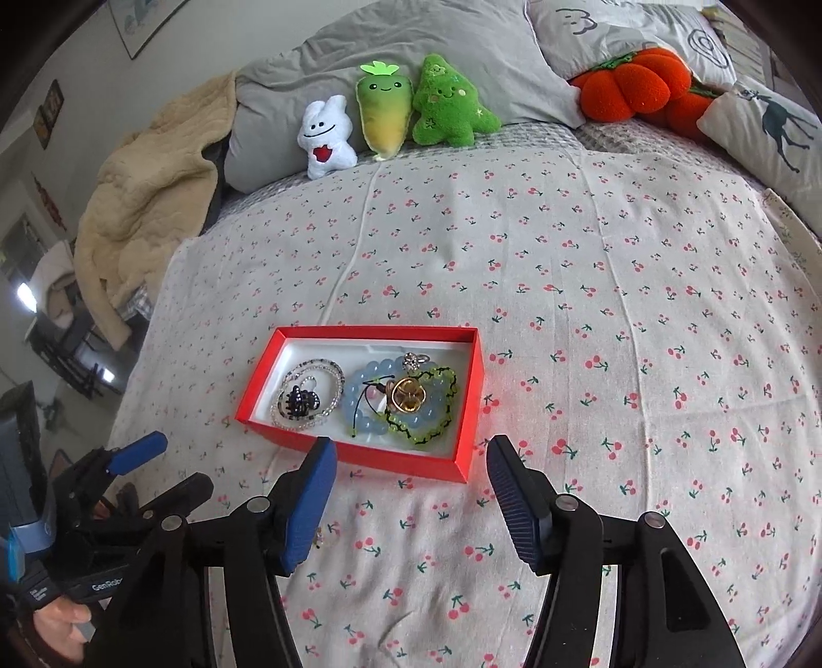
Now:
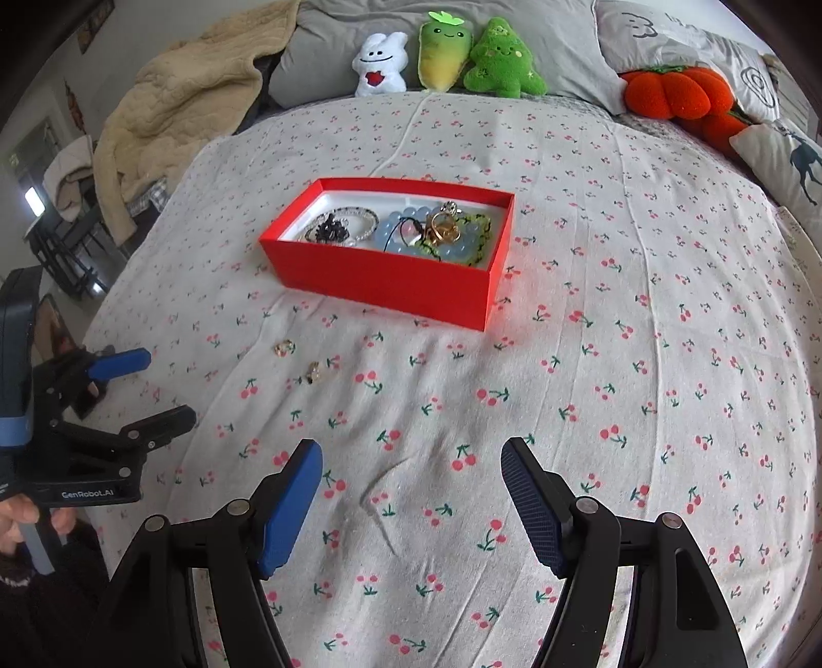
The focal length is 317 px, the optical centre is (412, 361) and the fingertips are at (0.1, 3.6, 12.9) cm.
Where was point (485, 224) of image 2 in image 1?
[450, 377]
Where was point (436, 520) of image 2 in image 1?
[440, 658]
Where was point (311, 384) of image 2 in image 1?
[318, 549]
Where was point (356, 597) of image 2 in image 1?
out of view
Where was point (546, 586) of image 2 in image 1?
out of view
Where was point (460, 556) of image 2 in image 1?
out of view
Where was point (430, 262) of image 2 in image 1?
[398, 453]
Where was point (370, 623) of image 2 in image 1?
out of view
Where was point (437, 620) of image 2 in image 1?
out of view
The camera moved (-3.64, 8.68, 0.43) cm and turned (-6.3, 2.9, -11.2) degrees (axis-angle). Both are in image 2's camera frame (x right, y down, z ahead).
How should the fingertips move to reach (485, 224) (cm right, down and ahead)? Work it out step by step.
Match in image 1: (450, 377)
Lens distortion: too large to triangulate
Depth by eye: about 20.2 cm
Right of the camera: about 5.1 cm
Down from the camera: about -9.6 cm
Offset = (right, down, depth) - fingertips = (5.1, -9.6, 20.2) - (0.1, 3.6, 12.9) = (5.0, -13.2, 7.3) cm
Between the fingers? no
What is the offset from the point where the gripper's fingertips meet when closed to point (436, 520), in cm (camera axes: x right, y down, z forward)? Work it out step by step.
Match in image 1: (440, 658)
Lens distortion: too large to triangulate
Depth by eye: about 14.7 cm
Right of the camera: about 1.3 cm
Down from the camera: about 8.1 cm
Offset = (right, down, depth) - fingertips = (1.3, 8.1, 14.7) - (0.1, 3.6, 12.9) = (1.2, 4.5, 1.8) cm
Between the fingers? no
